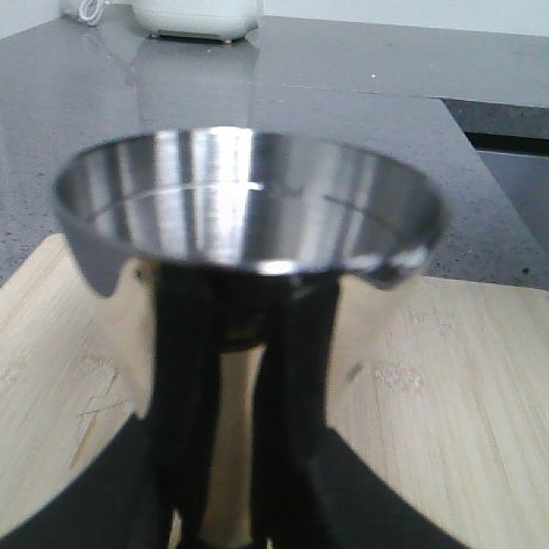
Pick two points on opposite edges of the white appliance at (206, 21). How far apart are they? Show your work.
True size ≈ 19.4 cm
Opposite edges: (138, 21), (259, 21)
Apparent size = 259 − 138 = 121 px
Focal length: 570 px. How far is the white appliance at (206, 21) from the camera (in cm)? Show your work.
Depth = focal length × true size ÷ apparent size = 570 × 19.4 ÷ 121 = 91.4 cm
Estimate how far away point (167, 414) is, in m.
0.08
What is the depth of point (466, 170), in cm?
50.1
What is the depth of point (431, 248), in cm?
35.3
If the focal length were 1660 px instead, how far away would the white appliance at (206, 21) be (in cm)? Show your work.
Depth = focal length × true size ÷ apparent size = 1660 × 19.4 ÷ 121 = 266.1 cm
